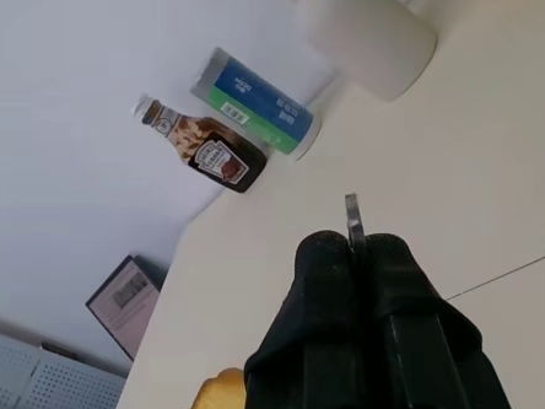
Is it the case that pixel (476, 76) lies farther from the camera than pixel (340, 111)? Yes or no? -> no
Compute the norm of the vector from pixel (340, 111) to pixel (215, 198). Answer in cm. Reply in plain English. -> My estimate is 34.8 centimeters.
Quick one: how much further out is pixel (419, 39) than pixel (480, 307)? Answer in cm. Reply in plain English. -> Depth difference is 17.8 centimeters.
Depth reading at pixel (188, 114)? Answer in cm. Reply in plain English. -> Pixel (188, 114) sits about 70.5 centimeters away.
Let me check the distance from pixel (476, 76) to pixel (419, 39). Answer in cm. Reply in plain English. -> ~8.8 centimeters
